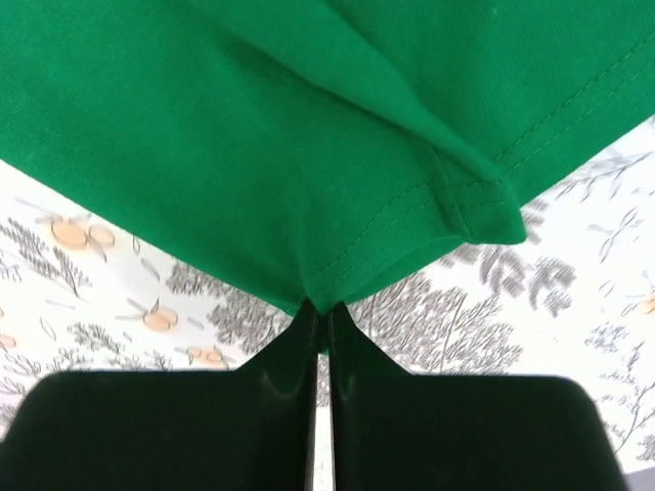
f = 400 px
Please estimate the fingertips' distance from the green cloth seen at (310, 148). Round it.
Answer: 6 centimeters
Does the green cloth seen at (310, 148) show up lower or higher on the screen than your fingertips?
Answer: higher
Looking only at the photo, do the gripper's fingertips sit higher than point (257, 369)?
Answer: yes
